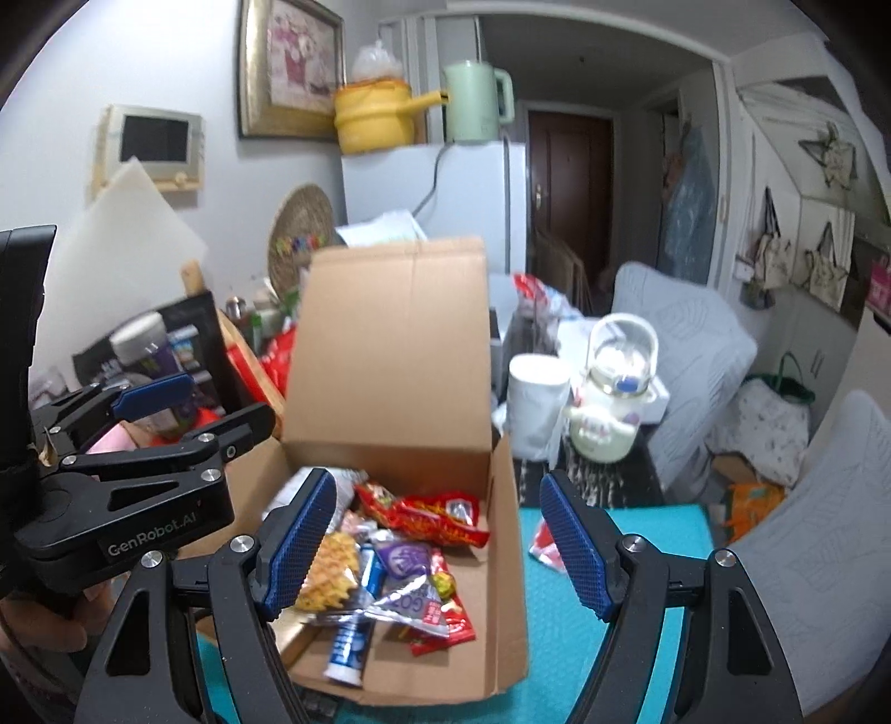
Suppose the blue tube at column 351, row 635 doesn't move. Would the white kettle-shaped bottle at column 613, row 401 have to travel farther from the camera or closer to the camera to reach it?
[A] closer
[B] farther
[A] closer
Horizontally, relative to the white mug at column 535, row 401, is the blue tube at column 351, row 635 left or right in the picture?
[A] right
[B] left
[B] left
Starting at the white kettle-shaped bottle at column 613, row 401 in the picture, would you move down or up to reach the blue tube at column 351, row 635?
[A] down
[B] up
[A] down
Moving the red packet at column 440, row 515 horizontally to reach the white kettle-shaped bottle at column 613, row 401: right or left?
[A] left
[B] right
[B] right
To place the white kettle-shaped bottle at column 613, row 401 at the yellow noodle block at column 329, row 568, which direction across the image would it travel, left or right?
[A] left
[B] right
[A] left
